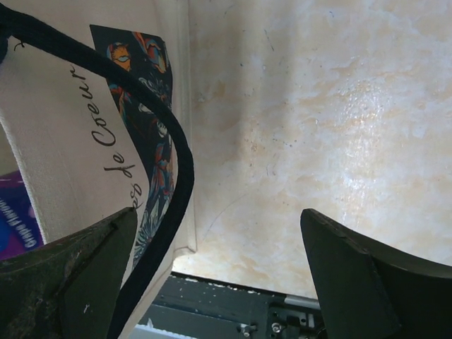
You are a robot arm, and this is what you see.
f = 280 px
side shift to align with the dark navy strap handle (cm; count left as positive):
+8
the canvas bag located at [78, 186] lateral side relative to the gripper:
left
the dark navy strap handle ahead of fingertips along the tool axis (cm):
4
